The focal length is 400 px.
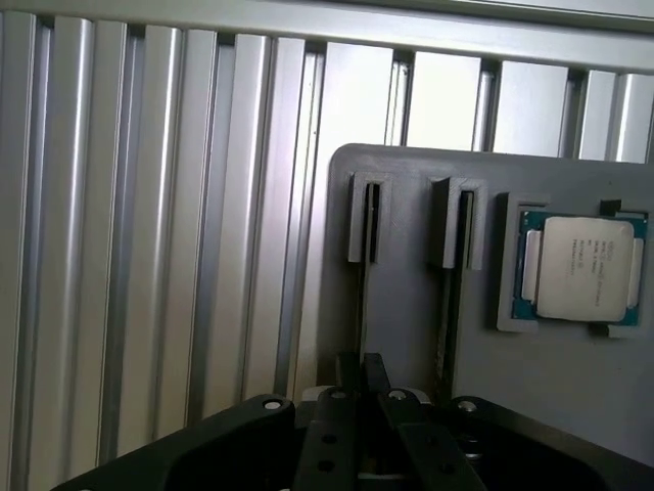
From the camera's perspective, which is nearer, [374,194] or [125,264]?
[374,194]

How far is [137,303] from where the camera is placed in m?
0.181

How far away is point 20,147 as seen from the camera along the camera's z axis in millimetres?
178

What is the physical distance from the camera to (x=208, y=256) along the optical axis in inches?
7.19

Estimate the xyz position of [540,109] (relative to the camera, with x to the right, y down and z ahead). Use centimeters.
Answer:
(9.6, -6.3, 18.0)

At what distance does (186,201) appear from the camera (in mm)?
180

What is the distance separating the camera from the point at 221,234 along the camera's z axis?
0.594 feet

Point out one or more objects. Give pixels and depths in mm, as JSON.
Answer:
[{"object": "processor chip", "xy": [582, 268], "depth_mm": 162}, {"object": "ram", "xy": [360, 308], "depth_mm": 173}]

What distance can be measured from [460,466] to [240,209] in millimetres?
137

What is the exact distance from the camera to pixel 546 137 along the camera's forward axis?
180mm

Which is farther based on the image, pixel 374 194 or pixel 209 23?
pixel 209 23

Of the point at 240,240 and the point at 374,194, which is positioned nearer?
the point at 374,194

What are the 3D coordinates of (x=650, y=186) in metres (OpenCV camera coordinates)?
(0.142, -0.028, 0.174)

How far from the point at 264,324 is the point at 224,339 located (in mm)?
19

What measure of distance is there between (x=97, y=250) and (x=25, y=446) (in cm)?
9.8

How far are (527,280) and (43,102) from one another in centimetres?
22.4

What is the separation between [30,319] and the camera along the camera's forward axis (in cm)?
18.2

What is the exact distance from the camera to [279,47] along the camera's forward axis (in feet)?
0.582
